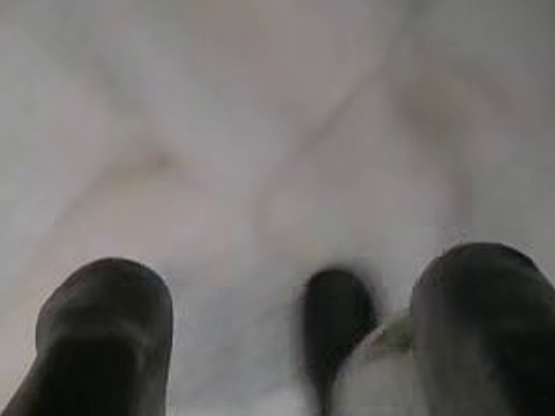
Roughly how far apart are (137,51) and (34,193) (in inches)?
5.50

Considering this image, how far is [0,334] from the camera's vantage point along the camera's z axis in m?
0.60

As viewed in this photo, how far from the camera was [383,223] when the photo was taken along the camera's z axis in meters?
0.61

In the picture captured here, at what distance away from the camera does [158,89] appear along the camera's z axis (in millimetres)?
608

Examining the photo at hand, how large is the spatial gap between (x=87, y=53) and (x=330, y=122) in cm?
20.0

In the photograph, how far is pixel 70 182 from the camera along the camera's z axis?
23.85 inches

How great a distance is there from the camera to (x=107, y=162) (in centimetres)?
60.7

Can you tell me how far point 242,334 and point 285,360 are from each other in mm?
40

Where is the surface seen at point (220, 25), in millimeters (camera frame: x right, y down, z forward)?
(-46, -143, 610)

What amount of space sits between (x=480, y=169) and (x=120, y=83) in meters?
0.29

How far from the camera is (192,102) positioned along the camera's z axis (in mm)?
609

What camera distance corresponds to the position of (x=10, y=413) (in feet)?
0.23

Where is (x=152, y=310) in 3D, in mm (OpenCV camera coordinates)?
(-15, 12, 91)

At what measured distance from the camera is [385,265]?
0.61 meters

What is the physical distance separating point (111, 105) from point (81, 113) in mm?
25

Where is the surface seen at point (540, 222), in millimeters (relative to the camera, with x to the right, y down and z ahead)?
(207, 12, 616)

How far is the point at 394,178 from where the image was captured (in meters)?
0.61

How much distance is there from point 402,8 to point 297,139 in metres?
0.13
